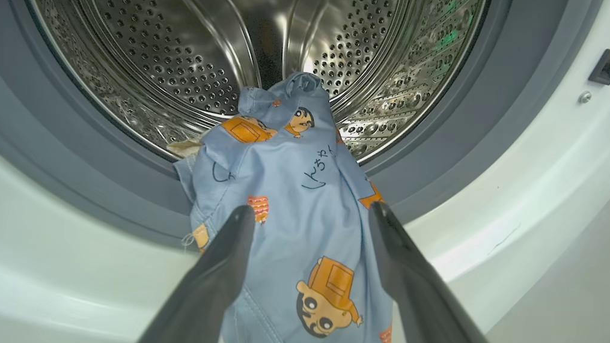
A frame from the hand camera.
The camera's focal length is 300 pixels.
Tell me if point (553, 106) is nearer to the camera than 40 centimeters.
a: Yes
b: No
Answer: a
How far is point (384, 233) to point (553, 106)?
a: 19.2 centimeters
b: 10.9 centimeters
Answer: a
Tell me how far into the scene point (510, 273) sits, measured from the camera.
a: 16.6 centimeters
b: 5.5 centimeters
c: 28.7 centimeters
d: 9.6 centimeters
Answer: c
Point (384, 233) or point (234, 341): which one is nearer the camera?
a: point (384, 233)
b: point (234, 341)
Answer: a
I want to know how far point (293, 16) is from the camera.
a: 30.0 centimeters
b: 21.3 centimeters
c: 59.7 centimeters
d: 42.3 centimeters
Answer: d
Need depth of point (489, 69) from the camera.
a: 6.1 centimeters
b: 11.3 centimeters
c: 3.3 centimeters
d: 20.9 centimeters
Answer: d
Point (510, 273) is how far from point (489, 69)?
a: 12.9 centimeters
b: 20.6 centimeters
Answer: b
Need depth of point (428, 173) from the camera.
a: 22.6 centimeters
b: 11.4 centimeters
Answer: a
